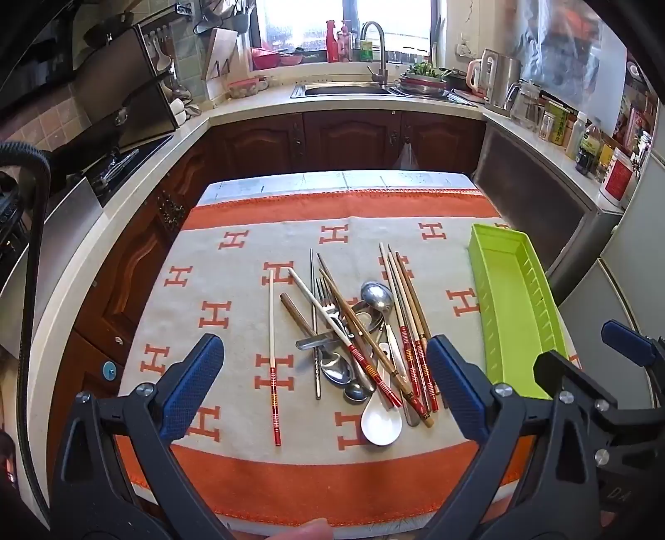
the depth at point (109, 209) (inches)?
approx. 15 in
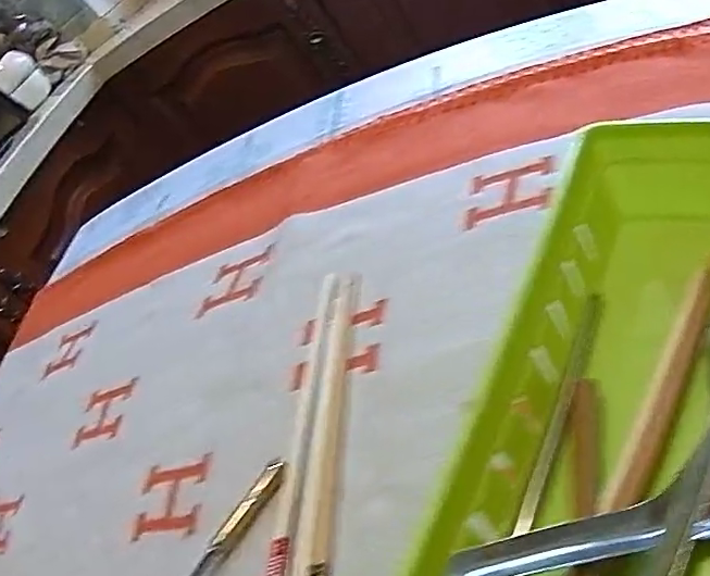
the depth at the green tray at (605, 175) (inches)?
approx. 10 in
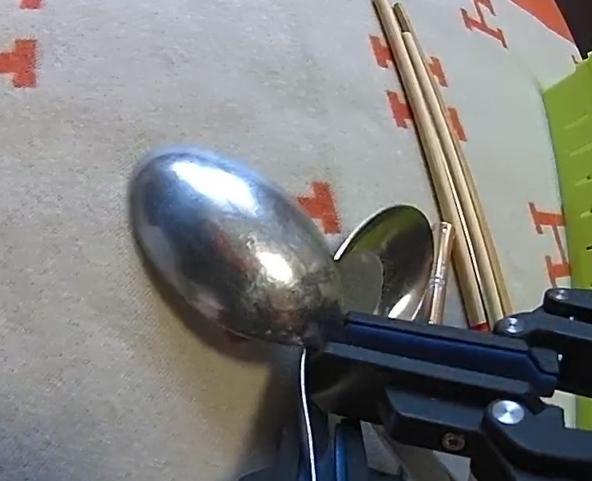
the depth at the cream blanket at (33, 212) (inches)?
approx. 4 in
